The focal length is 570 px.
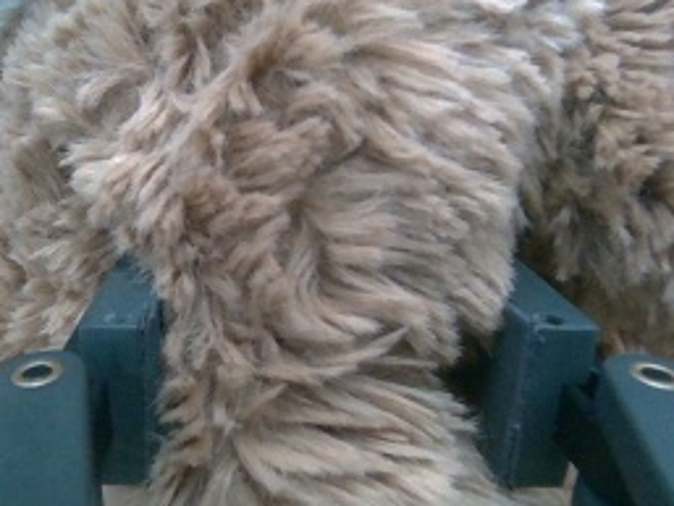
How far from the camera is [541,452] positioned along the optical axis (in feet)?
0.264

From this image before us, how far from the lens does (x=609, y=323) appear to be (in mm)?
100

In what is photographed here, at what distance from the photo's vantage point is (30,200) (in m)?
0.089

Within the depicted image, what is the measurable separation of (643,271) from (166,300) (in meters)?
0.070

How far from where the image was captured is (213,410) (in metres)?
0.074

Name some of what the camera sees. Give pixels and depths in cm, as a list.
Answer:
- bear [310, 226]: 7.6 cm

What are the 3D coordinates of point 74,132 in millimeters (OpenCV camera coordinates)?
(-39, -18, 80)

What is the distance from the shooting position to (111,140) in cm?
7.7

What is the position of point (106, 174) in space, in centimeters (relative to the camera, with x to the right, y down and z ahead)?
(-3.1, -1.1, 7.4)

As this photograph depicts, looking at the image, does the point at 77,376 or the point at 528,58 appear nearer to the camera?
the point at 77,376

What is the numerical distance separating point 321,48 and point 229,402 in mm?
48

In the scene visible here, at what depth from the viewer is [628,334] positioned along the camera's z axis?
0.099 metres

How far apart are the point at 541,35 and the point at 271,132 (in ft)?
0.136

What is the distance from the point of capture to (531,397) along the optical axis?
78 mm

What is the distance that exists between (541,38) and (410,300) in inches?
1.65

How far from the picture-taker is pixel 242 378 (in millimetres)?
73

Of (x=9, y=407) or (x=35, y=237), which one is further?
(x=35, y=237)
